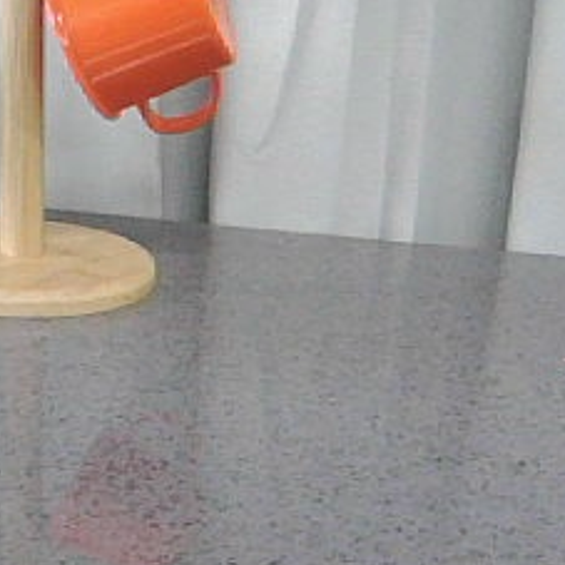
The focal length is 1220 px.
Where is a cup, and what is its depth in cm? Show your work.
Pixel: (135, 8)
Opposite edges: (70, 62), (224, 12)
Size in the image = √((224 − 70)² + (62 − 12)²) = 162 px
Real size ≈ 7.2 cm
Depth = focal length × real size ÷ size in the image = 1220 × 7.2 ÷ 162 = 54.2 cm
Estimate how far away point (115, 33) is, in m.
0.546
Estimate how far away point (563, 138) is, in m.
0.724
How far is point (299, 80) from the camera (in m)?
0.706
